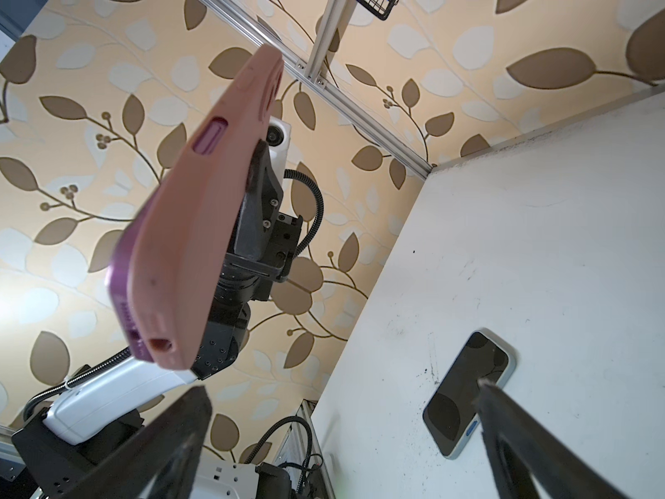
Horizontal side of the fingertips where the purple phone at <121, 257> appears: left
Sideways direction for the pink case at <193, 210> to reach alignment with the gripper, in image terms: right.
